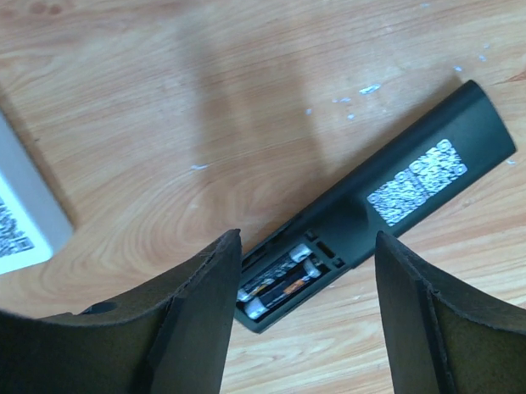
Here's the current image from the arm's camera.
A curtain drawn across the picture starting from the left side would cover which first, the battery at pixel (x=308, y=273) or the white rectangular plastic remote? the white rectangular plastic remote
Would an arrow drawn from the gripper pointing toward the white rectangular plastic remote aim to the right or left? left
